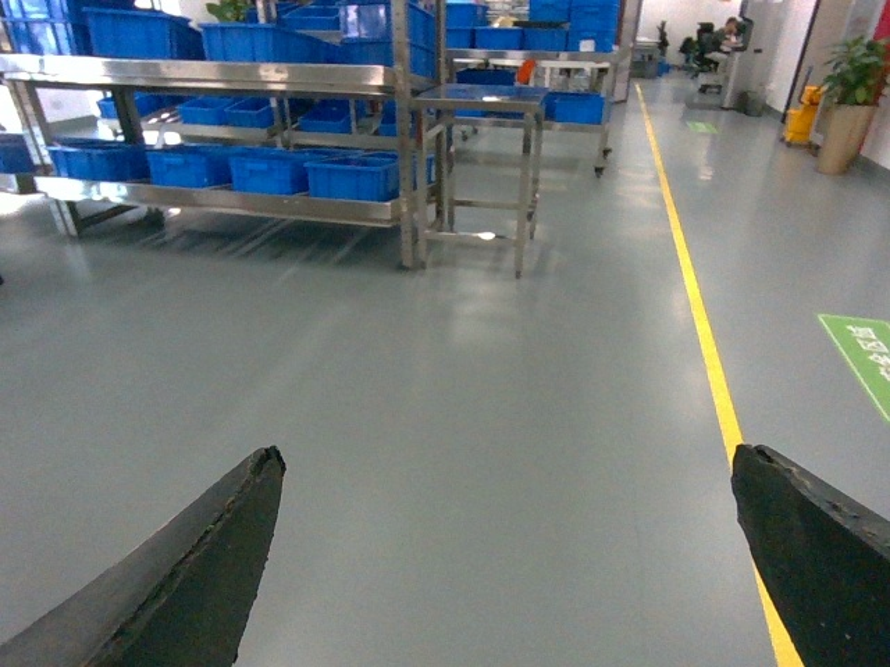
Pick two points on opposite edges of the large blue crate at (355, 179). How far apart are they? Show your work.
Physical size ≈ 39.3 cm
Opposite edges: (309, 179), (398, 179)
Apparent size = 398 - 309 = 89 px
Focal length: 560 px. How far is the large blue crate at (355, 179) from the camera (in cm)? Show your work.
Distance from the camera = focal length × physical size / apparent size = 560 × 39.3 / 89 = 247.3 cm
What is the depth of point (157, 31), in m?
2.298
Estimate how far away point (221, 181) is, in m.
2.763
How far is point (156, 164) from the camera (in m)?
2.667
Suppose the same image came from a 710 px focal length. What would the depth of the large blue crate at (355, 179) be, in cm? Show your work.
Distance from the camera = focal length × physical size / apparent size = 710 × 39.3 / 89 = 313.5 cm
